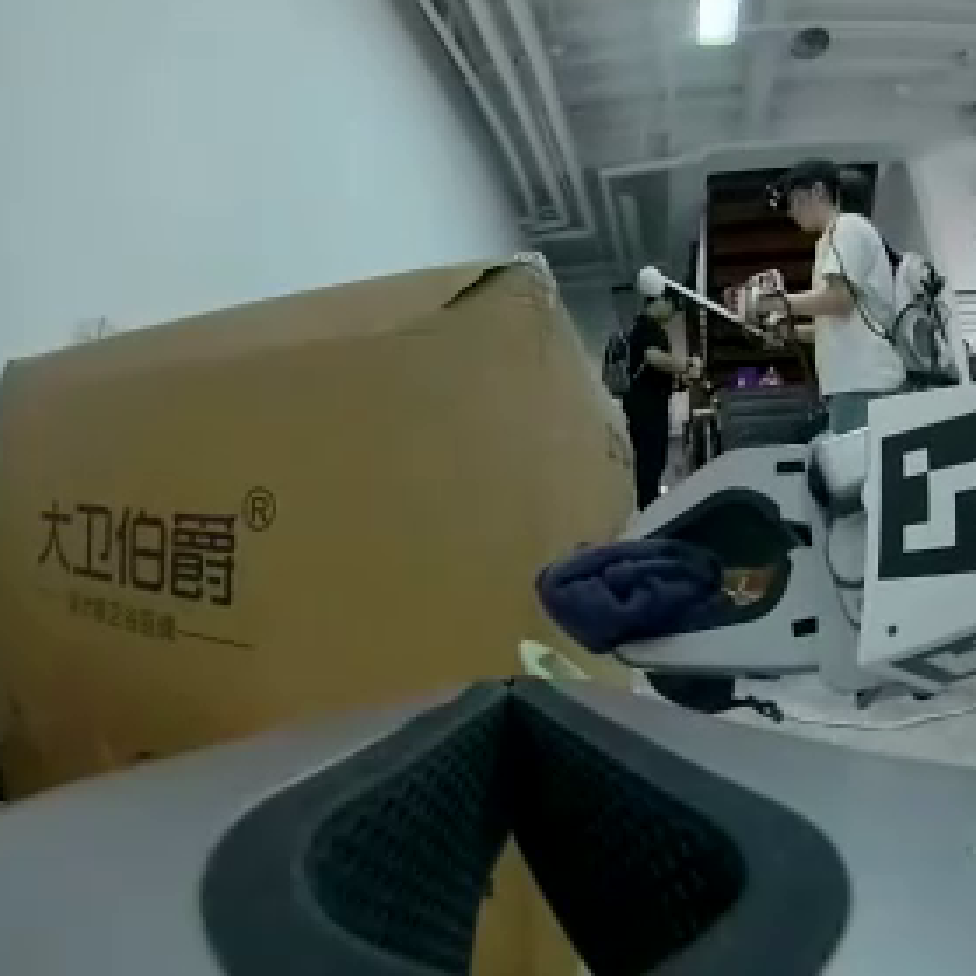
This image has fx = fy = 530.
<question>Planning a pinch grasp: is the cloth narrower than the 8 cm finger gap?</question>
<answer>Yes</answer>
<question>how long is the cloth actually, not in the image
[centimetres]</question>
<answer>~8.4 cm</answer>
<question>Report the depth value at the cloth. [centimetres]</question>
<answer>~22.4 cm</answer>
